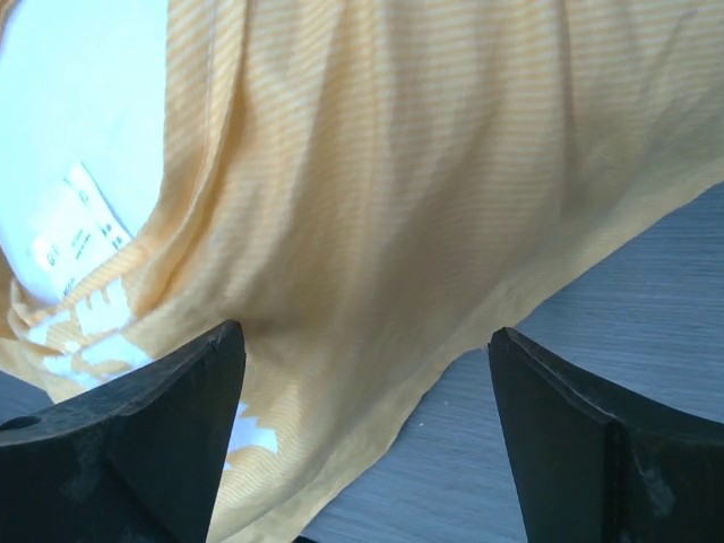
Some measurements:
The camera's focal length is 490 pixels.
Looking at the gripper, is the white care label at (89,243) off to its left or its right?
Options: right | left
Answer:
left
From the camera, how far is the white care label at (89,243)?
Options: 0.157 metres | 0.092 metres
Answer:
0.157 metres
